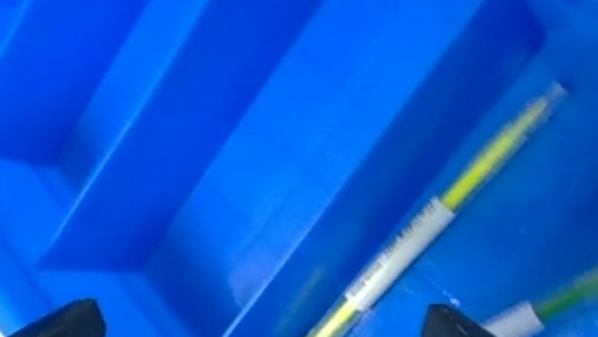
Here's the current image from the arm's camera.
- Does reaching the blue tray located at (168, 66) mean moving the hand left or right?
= left
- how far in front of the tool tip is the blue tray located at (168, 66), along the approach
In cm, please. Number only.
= 11.8
